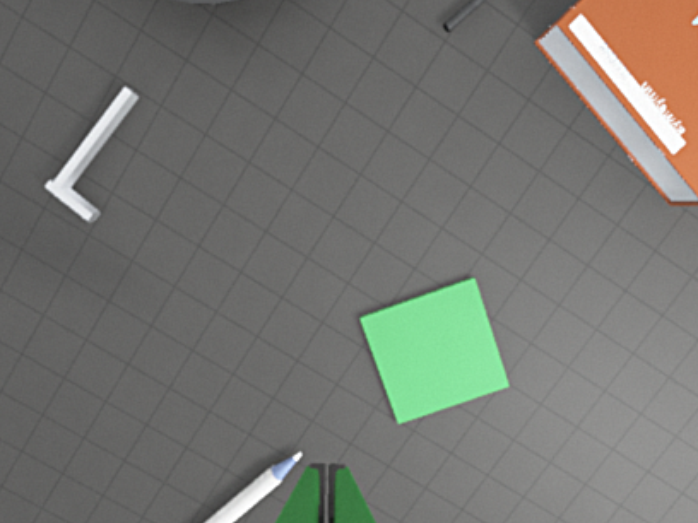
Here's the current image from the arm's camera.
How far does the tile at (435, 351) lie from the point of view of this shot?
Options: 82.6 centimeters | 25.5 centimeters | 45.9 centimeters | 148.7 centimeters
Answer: 25.5 centimeters
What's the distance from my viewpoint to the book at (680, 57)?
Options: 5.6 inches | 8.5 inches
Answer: 8.5 inches
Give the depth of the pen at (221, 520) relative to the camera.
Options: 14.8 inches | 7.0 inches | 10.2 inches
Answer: 10.2 inches
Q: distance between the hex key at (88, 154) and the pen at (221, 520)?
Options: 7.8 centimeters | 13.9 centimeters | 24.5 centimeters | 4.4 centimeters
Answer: 24.5 centimeters
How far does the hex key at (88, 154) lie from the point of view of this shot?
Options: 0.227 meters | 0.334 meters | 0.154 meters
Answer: 0.227 meters
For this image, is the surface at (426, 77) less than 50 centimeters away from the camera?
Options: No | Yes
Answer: Yes
